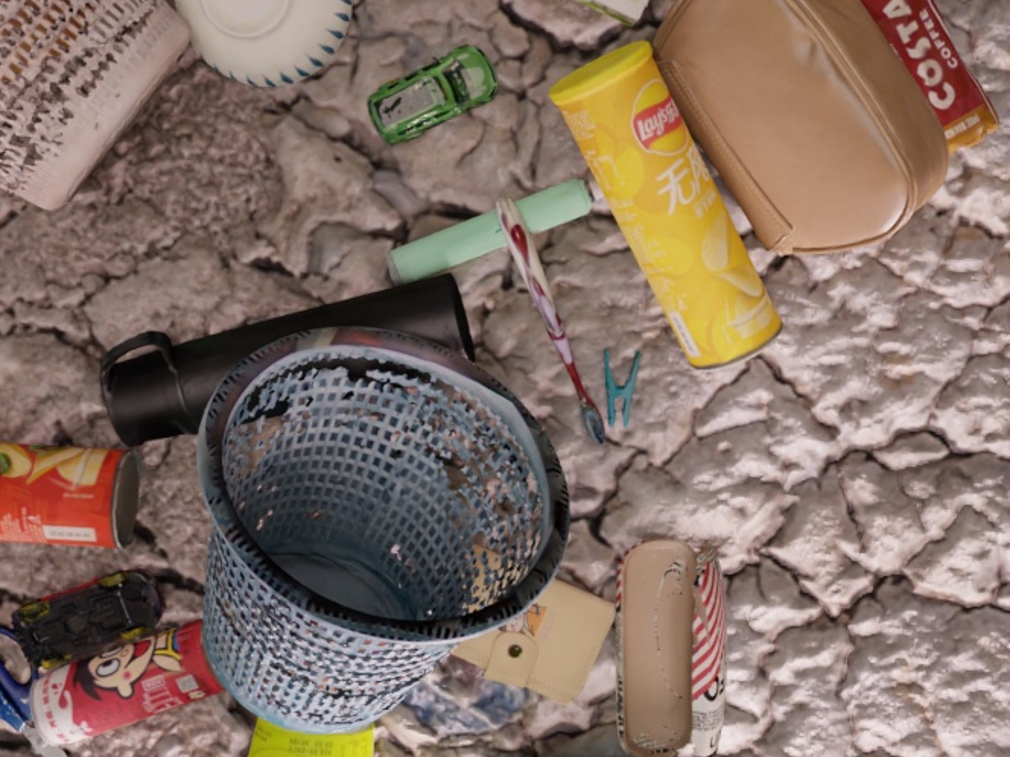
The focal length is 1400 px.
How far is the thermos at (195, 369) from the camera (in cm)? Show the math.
Edges: (103, 397), (466, 314)
Actual size parallel to the image plane ≈ 25.0 cm
Size in pixels = √((466 - 103)² + (397 - 314)²) = 372 px
Distance = focal length · actual size / size in pixels = 1400 · 25.0 / 372 = 94.1 cm
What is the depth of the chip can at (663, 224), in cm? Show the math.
Edges: (596, 57), (747, 357)
Actual size parallel to the image plane ≈ 21.9 cm
Size in pixels = √((747 - 596)² + (357 - 57)²) = 336 px
Distance = focal length · actual size / size in pixels = 1400 · 21.9 / 336 = 91.2 cm
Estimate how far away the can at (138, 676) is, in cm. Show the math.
Edges: (32, 718), (206, 656)
Actual size parallel to the image plane ≈ 12.9 cm
Size in pixels = √((206 - 32)² + (718 - 656)²) = 185 px
Distance = focal length · actual size / size in pixels = 1400 · 12.9 / 185 = 97.6 cm
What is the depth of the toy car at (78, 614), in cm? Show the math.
Edges: (18, 644), (160, 594)
Actual size parallel to the image plane ≈ 10.6 cm
Size in pixels = √((160 - 18)² + (644 - 594)²) = 151 px
Distance = focal length · actual size / size in pixels = 1400 · 10.6 / 151 = 98.3 cm
